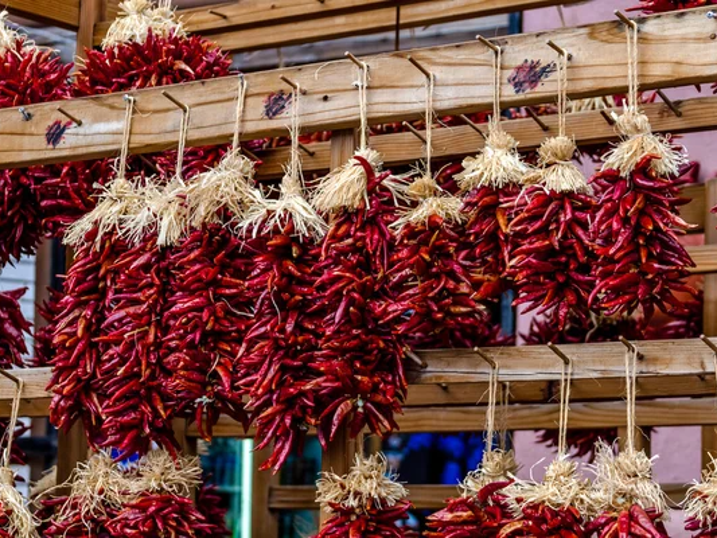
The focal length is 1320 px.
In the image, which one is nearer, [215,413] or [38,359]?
[215,413]

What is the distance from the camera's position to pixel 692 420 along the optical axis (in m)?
4.16

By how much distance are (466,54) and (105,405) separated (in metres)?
1.33

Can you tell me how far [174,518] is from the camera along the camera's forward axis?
3.57 meters

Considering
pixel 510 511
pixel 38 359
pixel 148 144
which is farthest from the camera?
pixel 38 359

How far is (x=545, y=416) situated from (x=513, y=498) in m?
1.46

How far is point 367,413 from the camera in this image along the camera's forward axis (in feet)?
10.6

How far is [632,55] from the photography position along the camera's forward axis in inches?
121

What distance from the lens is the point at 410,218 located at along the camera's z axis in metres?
3.21

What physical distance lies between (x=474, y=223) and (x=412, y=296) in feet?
0.80

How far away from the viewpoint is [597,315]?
478 cm

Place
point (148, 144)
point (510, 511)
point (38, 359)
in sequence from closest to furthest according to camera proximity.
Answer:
point (510, 511) → point (148, 144) → point (38, 359)

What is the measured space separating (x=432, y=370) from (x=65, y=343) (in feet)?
3.52

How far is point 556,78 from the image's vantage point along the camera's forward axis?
3.15 metres

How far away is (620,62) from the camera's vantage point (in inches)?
122

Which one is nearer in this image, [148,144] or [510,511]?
[510,511]

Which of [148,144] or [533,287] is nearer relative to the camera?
[533,287]

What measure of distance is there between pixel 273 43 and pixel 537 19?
8.01 feet

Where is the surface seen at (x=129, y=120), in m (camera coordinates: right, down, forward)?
(-0.64, -0.42, 3.69)

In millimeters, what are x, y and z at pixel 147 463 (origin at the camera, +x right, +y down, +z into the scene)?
(-588, 541, 3676)

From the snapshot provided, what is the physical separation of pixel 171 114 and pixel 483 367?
3.75 feet

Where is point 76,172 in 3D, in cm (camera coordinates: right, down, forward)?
(-87, -29, 405)

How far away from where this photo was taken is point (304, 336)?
327 cm
